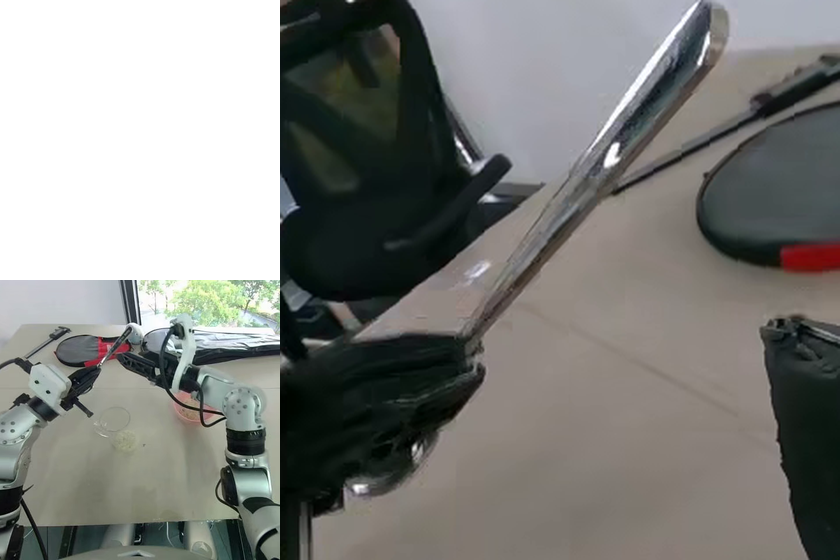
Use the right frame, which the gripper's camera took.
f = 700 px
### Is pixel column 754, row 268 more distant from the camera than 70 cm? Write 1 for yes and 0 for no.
0

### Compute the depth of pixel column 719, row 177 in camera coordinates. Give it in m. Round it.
0.53 m

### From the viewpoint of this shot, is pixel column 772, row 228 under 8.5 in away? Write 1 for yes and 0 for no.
0

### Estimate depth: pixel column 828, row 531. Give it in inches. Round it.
3 in

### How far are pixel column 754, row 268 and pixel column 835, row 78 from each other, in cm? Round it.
24 cm

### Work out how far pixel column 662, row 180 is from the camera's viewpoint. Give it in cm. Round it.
61 cm

